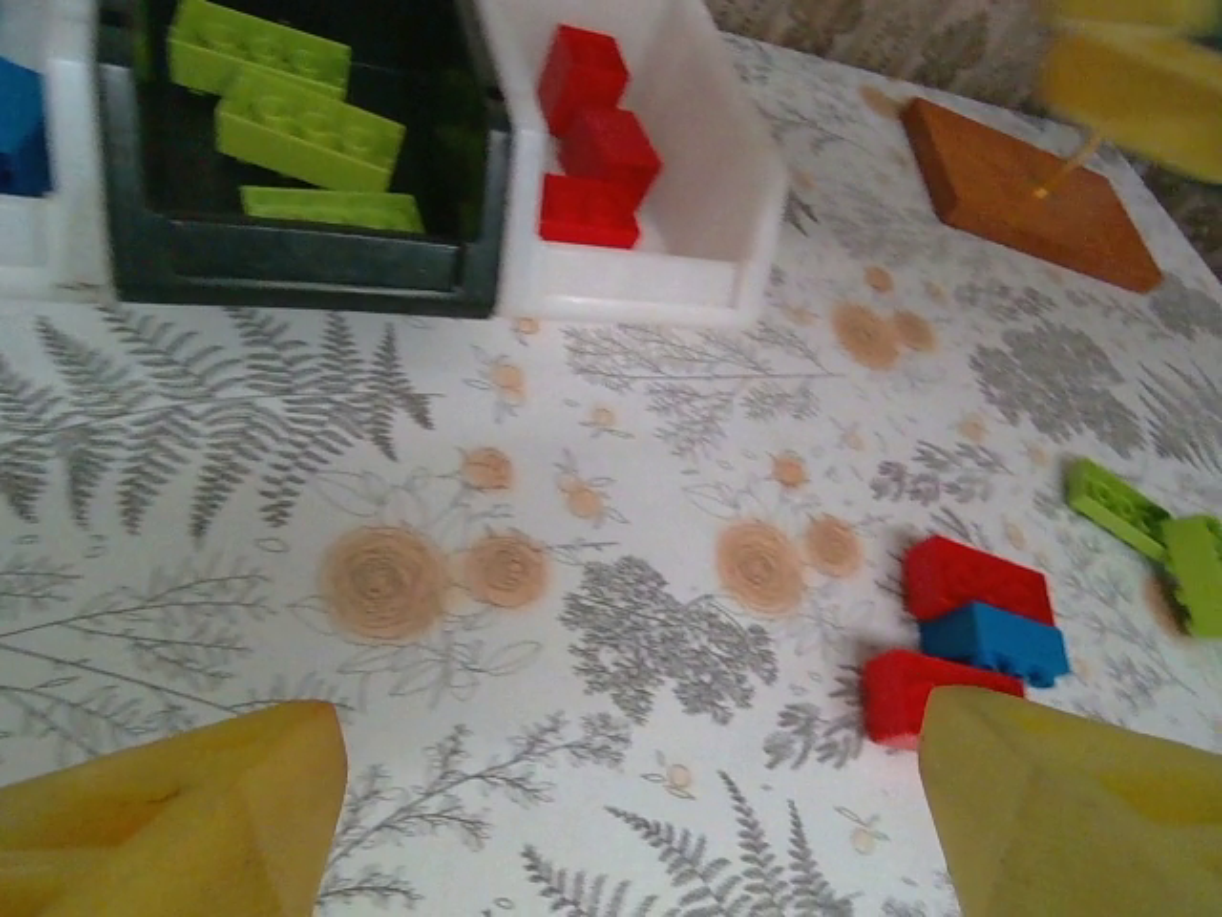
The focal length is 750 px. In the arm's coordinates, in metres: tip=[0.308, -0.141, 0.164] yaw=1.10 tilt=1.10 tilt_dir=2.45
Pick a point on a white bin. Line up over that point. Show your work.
White bin: at (697, 266)
Spot straight below the gripper: (423, 860)
Gap right in the picture ≈ 0.074 m
Gap up in the picture ≈ 0.216 m
Picture right, in the arm's axes = (cos(yaw), sin(yaw)) = (cos(1.10), sin(1.10)) = (0.454, 0.891)
Picture up, in the arm's axes = (-sin(yaw), cos(yaw)) = (-0.891, 0.454)
Move = gap right · picture right + gap up · picture up = 0.074 · (0.454, 0.891) + 0.216 · (-0.891, 0.454) = (-0.159, 0.164) m
Target = tip + move = (0.308, -0.141) + (-0.159, 0.164) = (0.149, 0.023) m
Length of the move = √((-0.159)² + 0.164²) = 0.228 m
Lined up to begin with (within 0.02 m)? 0.228 ≥ 0.02, so no
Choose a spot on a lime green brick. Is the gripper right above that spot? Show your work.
Lime green brick: at (277, 125)
Spot straight below the gripper: (423, 860)
Gap right in the picture ≈ -0.097 m
Gap up in the picture ≈ 0.243 m
Picture right, in the arm's axes = (cos(yaw), sin(yaw)) = (cos(1.10), sin(1.10)) = (0.454, 0.891)
Picture up, in the arm's axes = (-sin(yaw), cos(yaw)) = (-0.891, 0.454)
Move = gap right · picture right + gap up · picture up = -0.097 · (0.454, 0.891) + 0.243 · (-0.891, 0.454) = (-0.261, 0.024) m
Target = tip + move = (0.308, -0.141) + (-0.261, 0.024) = (0.047, -0.117) m
Length of the move = √((-0.261)² + 0.024²) = 0.262 m
Lined up (within 0.02 m)? 0.262 ≥ 0.02, so no
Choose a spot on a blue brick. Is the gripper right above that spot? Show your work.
Blue brick: at (978, 635)
Spot straight below the gripper: (423, 860)
Gap right in the picture ≈ 0.198 m
Gap up in the picture ≈ 0.081 m
Picture right, in the arm's axes = (cos(yaw), sin(yaw)) = (cos(1.10), sin(1.10)) = (0.454, 0.891)
Picture up, in the arm's axes = (-sin(yaw), cos(yaw)) = (-0.891, 0.454)
Move = gap right · picture right + gap up · picture up = 0.198 · (0.454, 0.891) + 0.081 · (-0.891, 0.454) = (0.018, 0.213) m
Target = tip + move = (0.308, -0.141) + (0.018, 0.213) = (0.326, 0.072) m
Length of the move = √(0.018² + 0.213²) = 0.214 m
Lined up (within 0.02 m)? 0.214 ≥ 0.02, so no
